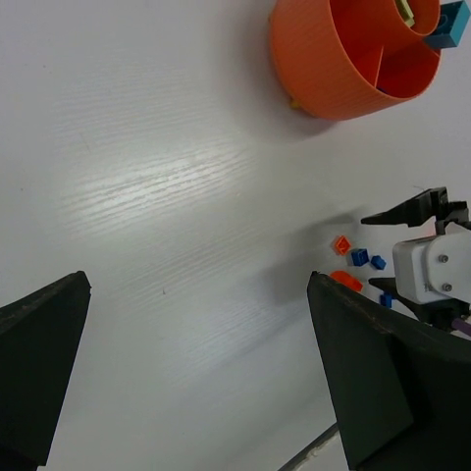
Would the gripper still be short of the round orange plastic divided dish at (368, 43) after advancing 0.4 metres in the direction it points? No.
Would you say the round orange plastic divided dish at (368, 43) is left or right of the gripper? Right.
